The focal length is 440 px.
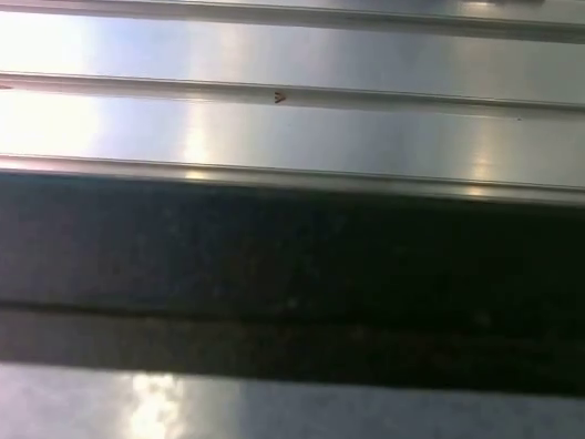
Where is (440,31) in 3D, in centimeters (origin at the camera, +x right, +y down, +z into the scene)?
(7.2, -9.2, 21.3)

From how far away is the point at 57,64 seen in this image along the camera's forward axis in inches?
8.46

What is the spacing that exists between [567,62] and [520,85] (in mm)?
27

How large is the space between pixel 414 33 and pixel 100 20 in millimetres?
154

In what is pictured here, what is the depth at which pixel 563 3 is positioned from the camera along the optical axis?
0.689 feet

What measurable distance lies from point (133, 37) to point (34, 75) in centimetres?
5.0

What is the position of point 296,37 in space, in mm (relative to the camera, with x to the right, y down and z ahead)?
(2, -89, 215)

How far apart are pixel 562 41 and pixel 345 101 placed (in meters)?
0.11

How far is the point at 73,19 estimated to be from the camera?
0.720 feet

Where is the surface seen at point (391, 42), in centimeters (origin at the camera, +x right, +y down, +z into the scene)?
(4.8, -8.6, 21.3)

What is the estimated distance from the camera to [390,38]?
0.21m

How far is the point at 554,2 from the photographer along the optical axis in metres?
0.21

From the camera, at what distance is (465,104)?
0.21m

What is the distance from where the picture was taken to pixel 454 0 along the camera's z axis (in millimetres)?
211

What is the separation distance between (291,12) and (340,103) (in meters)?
0.05

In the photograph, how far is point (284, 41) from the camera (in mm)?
215

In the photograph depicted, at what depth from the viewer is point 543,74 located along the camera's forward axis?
206mm

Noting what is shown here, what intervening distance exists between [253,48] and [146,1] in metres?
0.06
